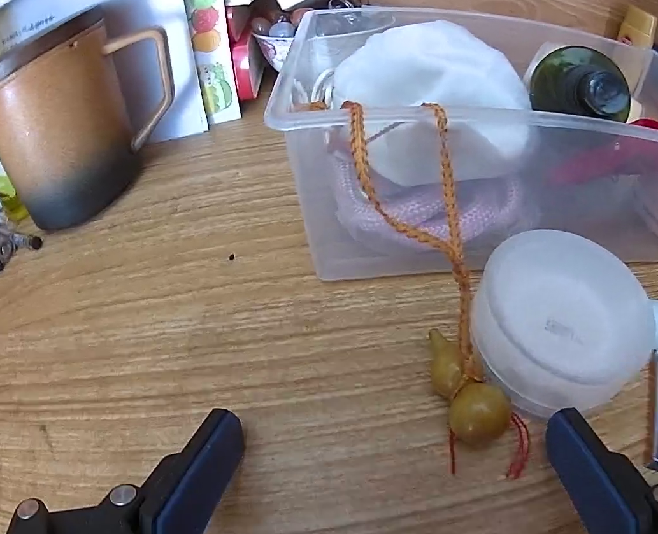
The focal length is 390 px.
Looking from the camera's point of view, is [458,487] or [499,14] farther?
[499,14]

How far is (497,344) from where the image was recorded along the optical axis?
106 millimetres

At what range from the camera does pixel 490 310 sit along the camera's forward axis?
10.8 centimetres

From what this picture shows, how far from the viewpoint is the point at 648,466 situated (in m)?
0.087

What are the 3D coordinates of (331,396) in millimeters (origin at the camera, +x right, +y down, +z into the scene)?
(0, 42, 124)

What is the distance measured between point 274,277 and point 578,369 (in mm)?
118

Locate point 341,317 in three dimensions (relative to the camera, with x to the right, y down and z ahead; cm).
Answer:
(0.5, 1.9, 14.5)

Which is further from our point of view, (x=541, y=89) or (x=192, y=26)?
(x=192, y=26)

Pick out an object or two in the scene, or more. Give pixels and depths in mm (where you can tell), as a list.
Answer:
- white round jar (562, 326): 100 mm
- clear plastic bin (523, 119)
- orange cord (465, 344)
- brown mug (55, 139)

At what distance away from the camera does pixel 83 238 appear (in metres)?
0.196

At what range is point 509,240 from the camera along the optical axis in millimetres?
124

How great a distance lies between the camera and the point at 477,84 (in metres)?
0.118

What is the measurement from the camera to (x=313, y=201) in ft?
0.409

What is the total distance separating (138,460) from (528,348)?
0.133m

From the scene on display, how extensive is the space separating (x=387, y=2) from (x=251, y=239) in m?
0.270

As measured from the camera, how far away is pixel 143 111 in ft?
0.724

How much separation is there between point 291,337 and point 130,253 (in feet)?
0.335
